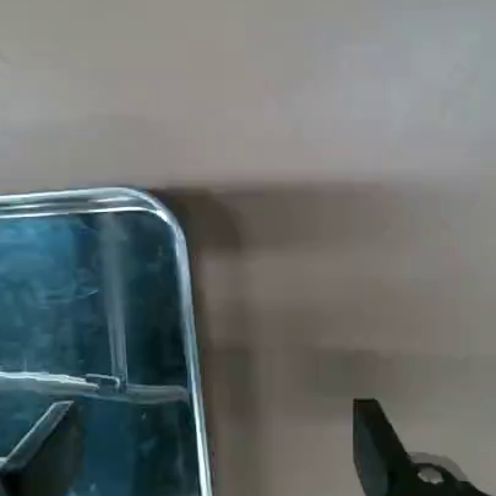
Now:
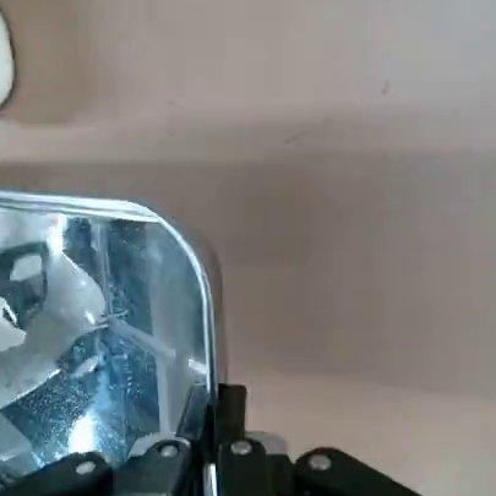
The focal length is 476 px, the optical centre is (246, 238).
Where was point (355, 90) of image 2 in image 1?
out of view
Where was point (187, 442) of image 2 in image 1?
on the gripper
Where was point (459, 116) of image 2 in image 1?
[77, 155]
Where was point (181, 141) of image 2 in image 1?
out of view
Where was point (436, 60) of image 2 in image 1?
[29, 56]
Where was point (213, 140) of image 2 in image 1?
out of view
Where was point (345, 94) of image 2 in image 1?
out of view
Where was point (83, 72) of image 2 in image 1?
out of view
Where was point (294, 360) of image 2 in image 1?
out of view
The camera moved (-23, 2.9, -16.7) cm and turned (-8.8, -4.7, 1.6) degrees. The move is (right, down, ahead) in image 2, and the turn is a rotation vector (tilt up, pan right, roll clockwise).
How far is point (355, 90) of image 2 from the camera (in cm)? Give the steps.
Same point in image 1: out of view, so can't triangulate
Depth by eye ≈ 39.1 cm
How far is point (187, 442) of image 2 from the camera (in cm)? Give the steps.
Same point in image 1: it moves with the camera, so can't triangulate
Depth by eye ≈ 11.3 cm
